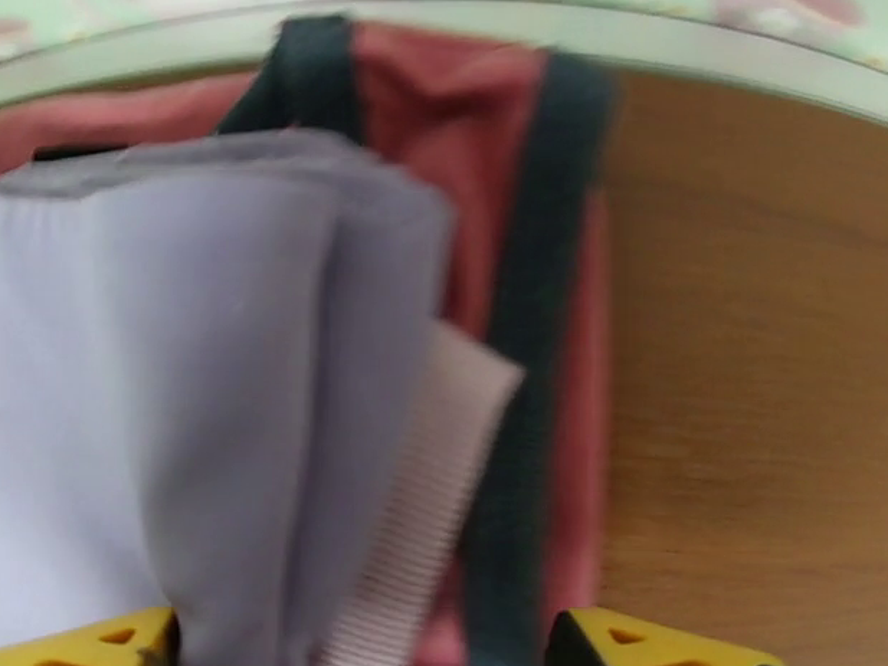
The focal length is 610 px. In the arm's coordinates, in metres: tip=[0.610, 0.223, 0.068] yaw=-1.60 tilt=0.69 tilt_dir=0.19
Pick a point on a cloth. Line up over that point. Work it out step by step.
Cloth: pixel (163, 331)
Going straight down, the gripper lands at: (402, 617)
Gap right in the picture ≈ -0.029 m
Gap up in the picture ≈ 0.046 m
Picture right, in the arm's axes = (cos(yaw), sin(yaw)) = (cos(-1.60), sin(-1.60)) = (-0.029, -1.000)
Picture up, in the arm's axes = (-sin(yaw), cos(yaw)) = (1.000, -0.029)
Move = gap right × picture right + gap up × picture up = -0.029 × (-0.029, -1.000) + 0.046 × (1.000, -0.029) = (0.047, 0.028) m
New position = tip + move = (0.610, 0.223) + (0.047, 0.028) = (0.657, 0.251) m
Length of the move = √(0.047² + 0.028²) = 0.055 m
Lined up before the move (within 0.02 m)? 0.055 ≥ 0.02, so no
